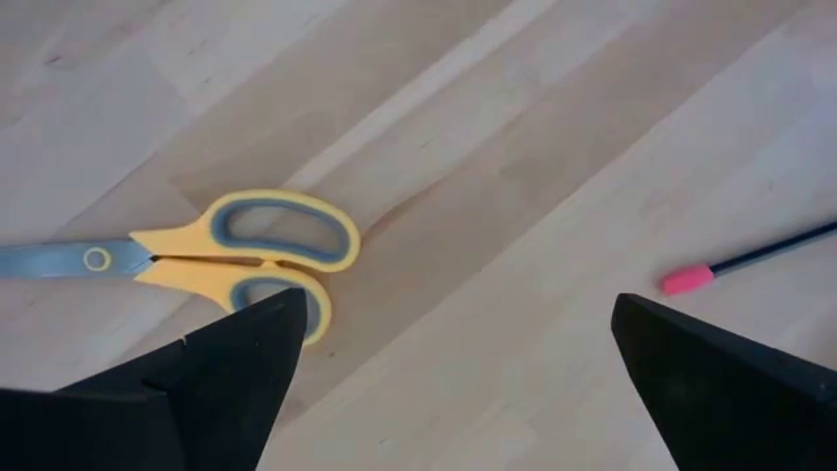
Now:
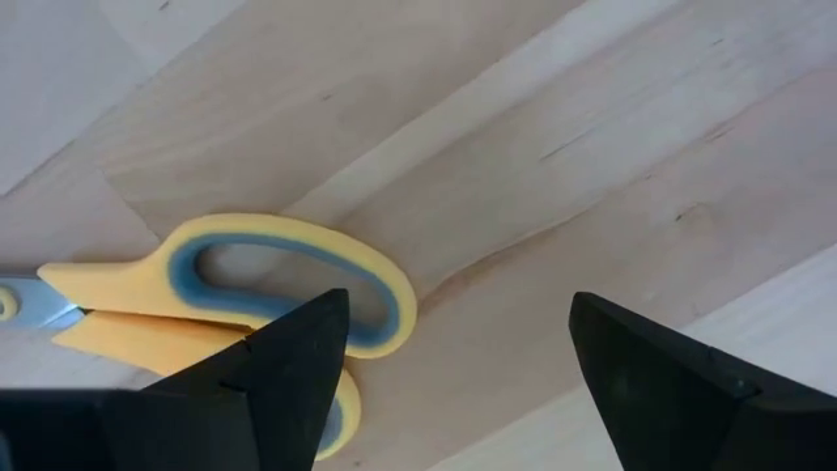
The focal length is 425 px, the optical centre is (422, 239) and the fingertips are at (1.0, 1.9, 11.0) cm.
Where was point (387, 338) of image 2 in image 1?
[343, 257]
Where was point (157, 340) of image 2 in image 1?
[204, 273]
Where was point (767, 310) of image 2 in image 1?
[563, 220]
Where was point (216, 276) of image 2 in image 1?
[242, 227]
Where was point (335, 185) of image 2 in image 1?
[310, 168]
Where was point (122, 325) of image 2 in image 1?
[181, 265]
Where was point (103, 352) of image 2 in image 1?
[169, 284]
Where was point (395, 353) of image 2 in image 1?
[350, 268]
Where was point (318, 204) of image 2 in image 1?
[300, 180]
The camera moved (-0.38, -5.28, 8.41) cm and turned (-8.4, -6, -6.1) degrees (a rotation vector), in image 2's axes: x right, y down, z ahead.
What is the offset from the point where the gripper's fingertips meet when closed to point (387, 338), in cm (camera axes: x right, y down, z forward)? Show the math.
Same point in image 1: (343, 257)
Lens distortion: small
Corrected for the turn = (343, 257) rotated by (8.4, 6, 6.1) degrees = (390, 189)
Parallax in y = 189 − 338 = -149 px
Pixels from centre = 189 − 239 = -50 px
Depth = (focal length × move down − pixels from centre × move ahead) / parallax = (425 × (-5.28) − (-50) × 8.41) / (-149) = (-2244 − (-420.5)) / (-149) = -1823.5 / (-149) = 12.2 cm
Right of the camera = (x − centre x) × depth / focal length = (387 − 422) × 12.2 / 425 = -1.0 cm
Down from the camera = (y − centre y) × depth / focal length = (338 − 239) × 12.2 / 425 = 2.8 cm
Offset = (right, down, depth) − fingertips = (-1.0, 2.8, 12.2) − (1.0, 1.9, 11.0) = (-2.0, 0.9, 1.2) cm
Between the fingers? maybe
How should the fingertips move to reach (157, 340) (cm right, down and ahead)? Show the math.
Same point in image 1: (204, 273)
Lens distortion: small
Corrected for the turn = (204, 273) rotated by (8.4, 6, 6.1) degrees = (258, 190)
Parallax in y = 190 − 340 = -150 px
Pixels from centre = 190 − 239 = -49 px
Depth = (focal length × move down − pixels from centre × move ahead) / parallax = (425 × (-5.28) − (-49) × 8.41) / (-150) = (-2244 − (-412.09)) / (-150) = -1831.91 / (-150) = 12.2 cm
Right of the camera = (x − centre x) × depth / focal length = (157 − 422) × 12.2 / 425 = -7.6 cm
Down from the camera = (y − centre y) × depth / focal length = (340 − 239) × 12.2 / 425 = 2.9 cm
Offset = (right, down, depth) − fingertips = (-7.6, 2.9, 12.2) − (1.0, 1.9, 11.0) = (-8.6, 1.0, 1.2) cm
Between the fingers? no
